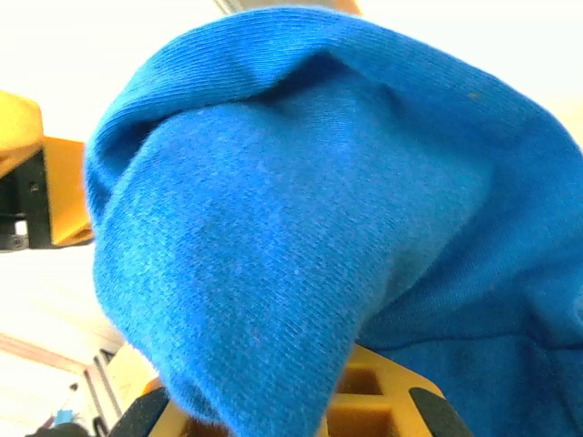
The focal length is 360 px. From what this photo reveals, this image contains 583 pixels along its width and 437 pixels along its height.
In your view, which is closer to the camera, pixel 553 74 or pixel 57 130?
pixel 553 74

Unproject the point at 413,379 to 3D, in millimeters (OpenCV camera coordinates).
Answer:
(23, 30, 66)

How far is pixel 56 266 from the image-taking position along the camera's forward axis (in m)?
0.66

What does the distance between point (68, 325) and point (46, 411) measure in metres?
0.17

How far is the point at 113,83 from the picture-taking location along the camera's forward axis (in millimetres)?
668

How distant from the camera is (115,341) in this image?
0.75 meters

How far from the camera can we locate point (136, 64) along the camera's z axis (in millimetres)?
686

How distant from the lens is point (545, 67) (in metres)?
0.48

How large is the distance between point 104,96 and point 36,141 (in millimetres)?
641

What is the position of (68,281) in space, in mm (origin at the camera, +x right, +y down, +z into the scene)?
(-420, 125, 678)

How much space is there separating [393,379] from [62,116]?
732mm

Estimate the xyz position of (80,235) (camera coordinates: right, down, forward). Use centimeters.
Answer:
(-11.3, 1.0, 19.2)

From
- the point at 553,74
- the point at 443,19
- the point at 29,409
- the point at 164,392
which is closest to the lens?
the point at 164,392

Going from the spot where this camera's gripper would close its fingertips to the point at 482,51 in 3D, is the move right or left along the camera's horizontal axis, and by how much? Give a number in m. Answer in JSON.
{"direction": "right", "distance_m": 0.330}

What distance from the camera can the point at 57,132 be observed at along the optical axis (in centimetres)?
62.7

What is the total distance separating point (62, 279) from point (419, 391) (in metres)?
0.76

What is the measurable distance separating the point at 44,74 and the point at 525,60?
0.76 metres

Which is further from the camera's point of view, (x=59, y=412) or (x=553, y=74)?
(x=59, y=412)

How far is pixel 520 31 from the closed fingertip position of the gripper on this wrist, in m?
0.66

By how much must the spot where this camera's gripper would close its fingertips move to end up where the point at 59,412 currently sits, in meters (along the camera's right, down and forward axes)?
(-0.416, 0.322, 0.549)

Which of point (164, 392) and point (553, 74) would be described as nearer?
point (164, 392)

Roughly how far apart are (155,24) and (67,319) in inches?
23.51

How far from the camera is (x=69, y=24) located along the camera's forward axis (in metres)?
0.61

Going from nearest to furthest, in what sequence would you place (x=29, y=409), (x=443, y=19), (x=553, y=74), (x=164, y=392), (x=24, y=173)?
(x=164, y=392)
(x=24, y=173)
(x=553, y=74)
(x=443, y=19)
(x=29, y=409)

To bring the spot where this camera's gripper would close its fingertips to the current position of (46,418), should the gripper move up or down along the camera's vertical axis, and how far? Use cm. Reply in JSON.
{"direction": "down", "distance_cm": 35.9}

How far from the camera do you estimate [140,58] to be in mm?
689

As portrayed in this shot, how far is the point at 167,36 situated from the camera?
710 millimetres
